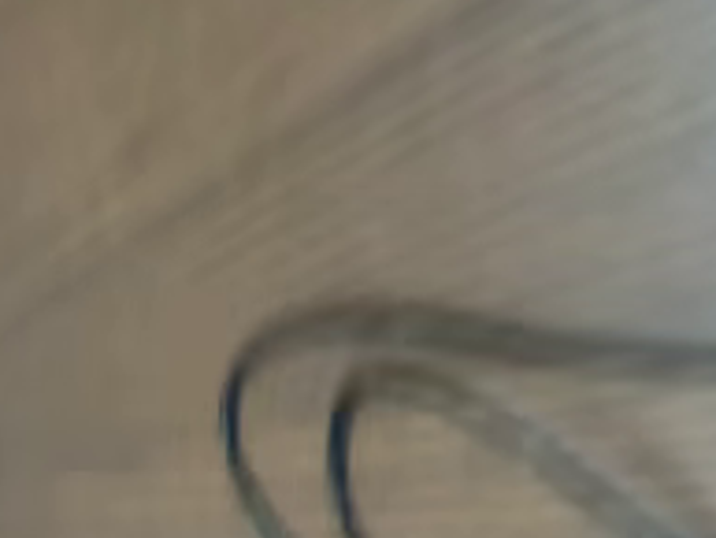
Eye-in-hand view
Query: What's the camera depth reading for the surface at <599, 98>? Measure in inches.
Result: 13.2 inches
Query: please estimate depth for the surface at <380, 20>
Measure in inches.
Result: 14.7 inches
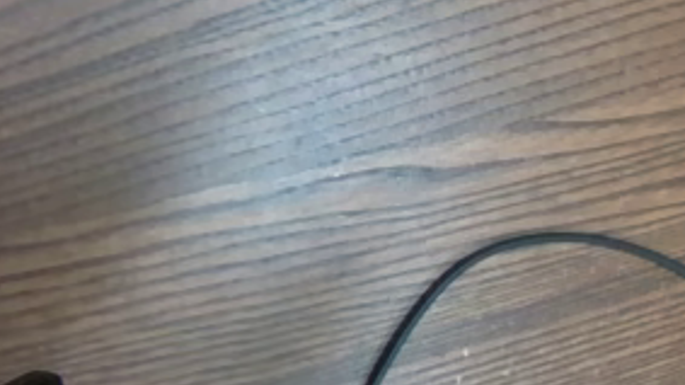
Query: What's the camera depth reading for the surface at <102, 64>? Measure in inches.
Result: 11.5 inches
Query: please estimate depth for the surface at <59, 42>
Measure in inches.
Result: 11.4 inches
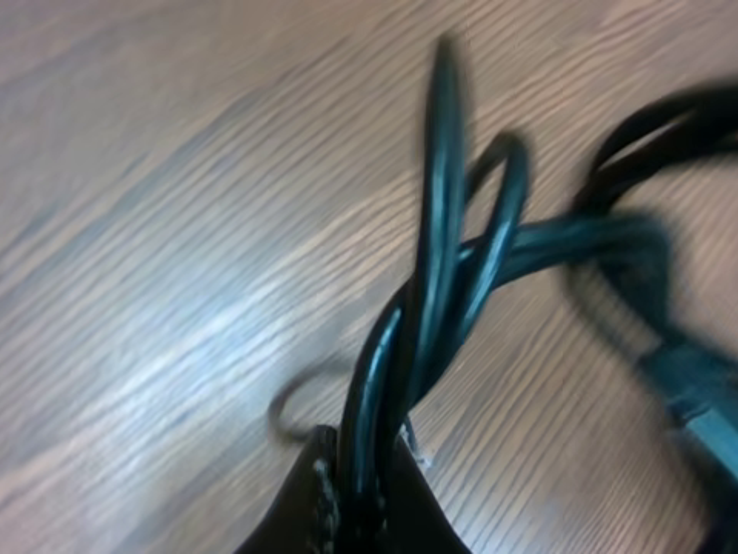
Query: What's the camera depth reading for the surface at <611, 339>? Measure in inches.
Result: 16.0 inches
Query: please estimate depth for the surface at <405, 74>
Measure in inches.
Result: 16.8 inches
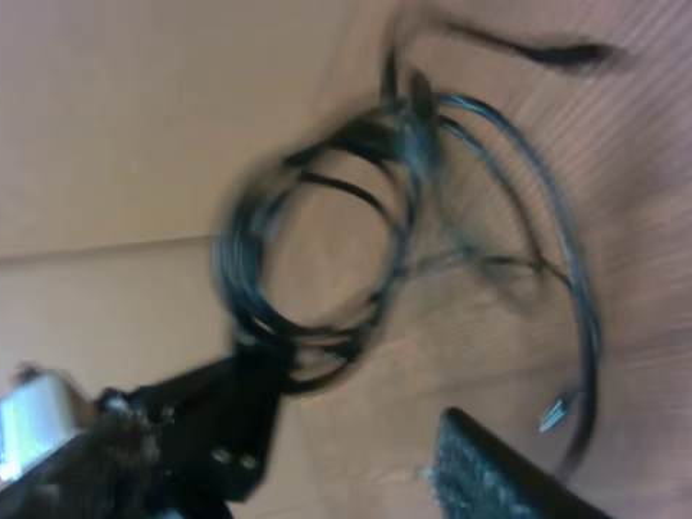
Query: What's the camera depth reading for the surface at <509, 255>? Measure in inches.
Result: 16.0 inches
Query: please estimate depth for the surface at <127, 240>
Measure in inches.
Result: 38.9 inches
